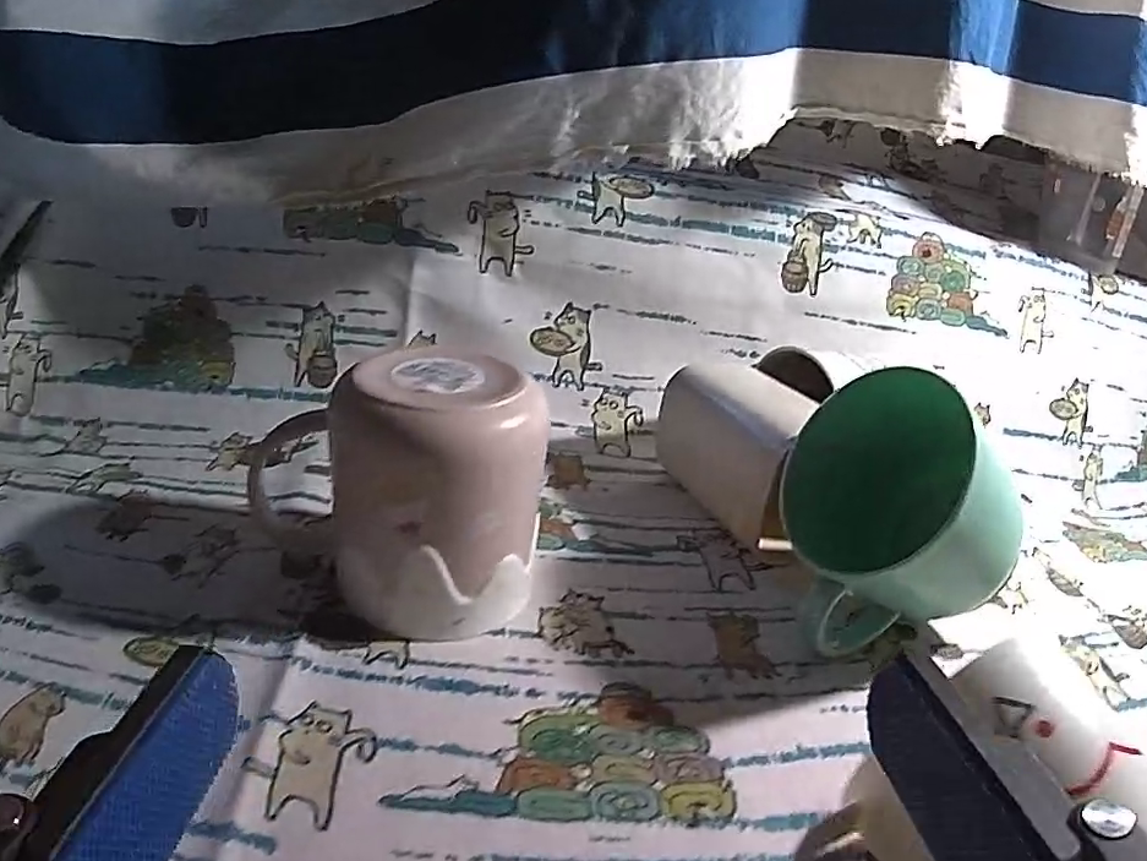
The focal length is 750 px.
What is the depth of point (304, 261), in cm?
43.7
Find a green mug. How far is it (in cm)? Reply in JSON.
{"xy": [901, 506], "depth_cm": 30.2}
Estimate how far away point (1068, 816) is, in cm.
6.1
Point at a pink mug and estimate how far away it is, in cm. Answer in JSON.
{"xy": [436, 494], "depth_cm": 25.0}
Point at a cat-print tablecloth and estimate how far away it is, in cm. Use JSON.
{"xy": [430, 844], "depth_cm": 19.4}
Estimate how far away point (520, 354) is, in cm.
45.8
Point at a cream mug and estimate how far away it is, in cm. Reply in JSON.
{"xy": [730, 432], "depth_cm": 35.3}
